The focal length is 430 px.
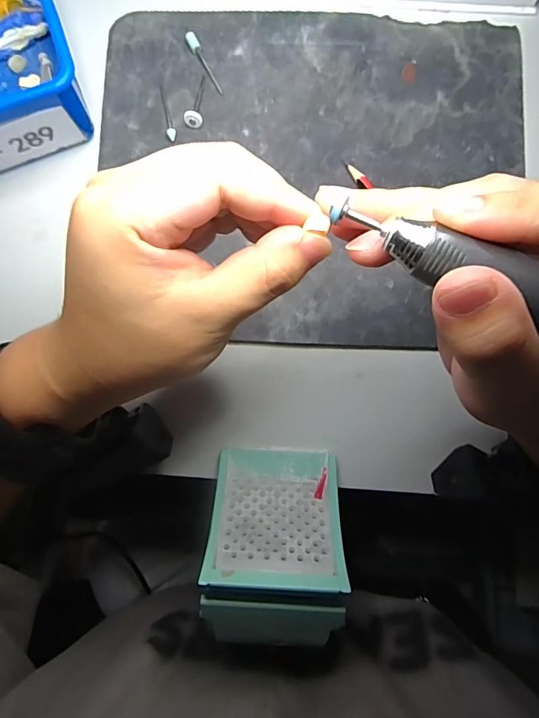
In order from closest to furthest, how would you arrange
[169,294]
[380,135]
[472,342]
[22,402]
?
[472,342], [169,294], [22,402], [380,135]

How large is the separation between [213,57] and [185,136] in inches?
2.43

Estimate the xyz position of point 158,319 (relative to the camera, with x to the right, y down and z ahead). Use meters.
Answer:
(-0.040, -0.014, 0.154)

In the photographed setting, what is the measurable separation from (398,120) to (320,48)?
0.078 meters

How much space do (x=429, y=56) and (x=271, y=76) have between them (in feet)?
0.374

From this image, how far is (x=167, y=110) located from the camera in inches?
11.96

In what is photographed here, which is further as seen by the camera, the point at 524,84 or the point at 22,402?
the point at 524,84

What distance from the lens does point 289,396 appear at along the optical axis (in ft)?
0.948

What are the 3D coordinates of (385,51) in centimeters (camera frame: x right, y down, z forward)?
(8.4, -22.2, 30.6)

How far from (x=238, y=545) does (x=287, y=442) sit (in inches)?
2.97

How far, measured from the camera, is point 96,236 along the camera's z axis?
0.458 feet

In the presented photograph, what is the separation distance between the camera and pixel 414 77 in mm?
304

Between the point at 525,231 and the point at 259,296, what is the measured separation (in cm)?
8.7

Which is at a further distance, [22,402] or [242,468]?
[242,468]

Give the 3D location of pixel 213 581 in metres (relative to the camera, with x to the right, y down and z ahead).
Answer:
(-0.028, 0.110, 0.210)

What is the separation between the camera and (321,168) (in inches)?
11.76

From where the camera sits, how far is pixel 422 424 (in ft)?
0.900

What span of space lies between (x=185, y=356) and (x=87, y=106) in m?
0.248

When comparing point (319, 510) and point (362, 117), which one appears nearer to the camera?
point (319, 510)

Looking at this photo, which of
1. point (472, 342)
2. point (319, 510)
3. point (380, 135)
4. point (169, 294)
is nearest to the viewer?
point (472, 342)

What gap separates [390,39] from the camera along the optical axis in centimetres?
30.7

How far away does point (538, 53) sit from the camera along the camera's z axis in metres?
0.313

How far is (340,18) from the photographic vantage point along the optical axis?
30.8cm
